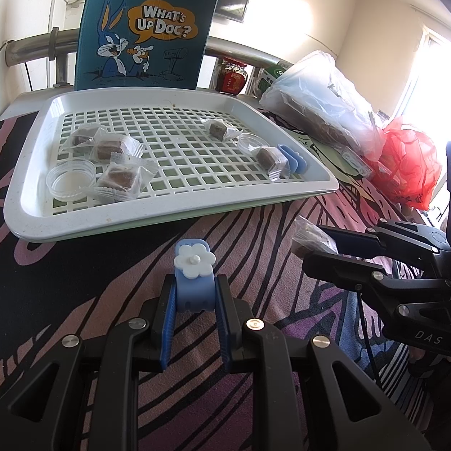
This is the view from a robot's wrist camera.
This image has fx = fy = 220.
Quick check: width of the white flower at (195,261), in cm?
2.2
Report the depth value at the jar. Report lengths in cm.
46.3
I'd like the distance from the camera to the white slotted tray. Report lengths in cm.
20.0
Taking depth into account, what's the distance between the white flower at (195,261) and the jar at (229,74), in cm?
53.6
